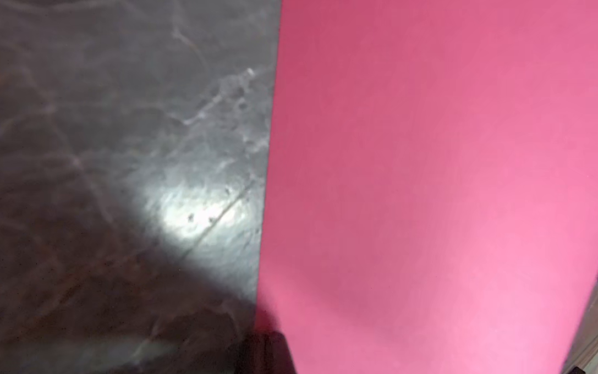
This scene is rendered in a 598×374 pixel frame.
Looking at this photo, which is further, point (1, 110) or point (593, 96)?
point (593, 96)

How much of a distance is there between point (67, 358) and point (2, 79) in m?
0.05

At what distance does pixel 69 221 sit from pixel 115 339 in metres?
0.03

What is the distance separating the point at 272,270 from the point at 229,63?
4.6 cm

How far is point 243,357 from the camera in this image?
0.09 m

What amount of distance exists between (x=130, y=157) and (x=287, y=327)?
57mm

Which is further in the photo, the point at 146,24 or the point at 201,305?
the point at 201,305

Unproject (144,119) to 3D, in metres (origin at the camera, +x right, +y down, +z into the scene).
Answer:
(-0.026, -0.011, 0.059)

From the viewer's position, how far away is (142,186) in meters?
0.06

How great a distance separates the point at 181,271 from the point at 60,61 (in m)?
0.04

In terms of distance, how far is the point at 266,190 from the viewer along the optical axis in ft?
0.27

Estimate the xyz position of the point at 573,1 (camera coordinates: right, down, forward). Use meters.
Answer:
(0.043, -0.028, 0.060)

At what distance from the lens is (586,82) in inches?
2.60

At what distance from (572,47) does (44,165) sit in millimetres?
85

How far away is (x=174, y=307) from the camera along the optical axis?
0.08 meters

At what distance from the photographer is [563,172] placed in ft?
0.24

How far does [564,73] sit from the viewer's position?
6.5 centimetres

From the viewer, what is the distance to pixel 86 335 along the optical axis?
6.8 cm

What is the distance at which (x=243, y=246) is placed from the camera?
0.276 ft

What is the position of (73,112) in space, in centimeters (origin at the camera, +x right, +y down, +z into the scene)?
(-3.4, -1.0, 5.2)
